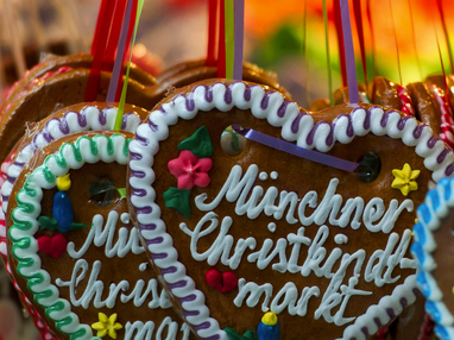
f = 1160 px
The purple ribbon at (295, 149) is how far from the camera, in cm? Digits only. 52
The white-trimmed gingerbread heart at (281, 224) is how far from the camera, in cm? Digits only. 53
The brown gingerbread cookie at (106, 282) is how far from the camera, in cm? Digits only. 54
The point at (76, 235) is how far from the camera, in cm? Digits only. 53
